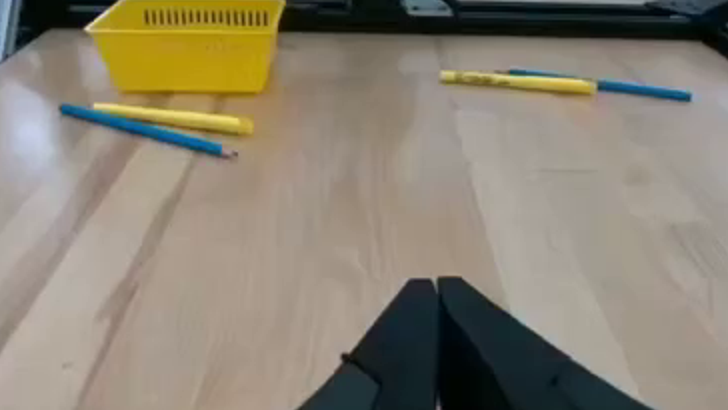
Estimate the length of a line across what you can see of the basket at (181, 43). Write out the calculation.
True size ≈ 14.2 cm
Edge pixels: (96, 42), (274, 45)
Size in the image = √((274 - 96)² + (45 - 42)²) = 178 px
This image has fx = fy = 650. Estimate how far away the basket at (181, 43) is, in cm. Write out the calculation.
Depth = focal length · true size / size in the image = 650 · 14.2 / 178 = 51.9 cm
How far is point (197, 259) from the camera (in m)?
0.349
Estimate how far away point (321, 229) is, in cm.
37.6
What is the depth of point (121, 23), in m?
0.585
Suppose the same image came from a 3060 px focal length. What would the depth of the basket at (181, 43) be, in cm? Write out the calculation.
Depth = focal length · true size / size in the image = 3060 · 14.2 / 178 = 244.1 cm
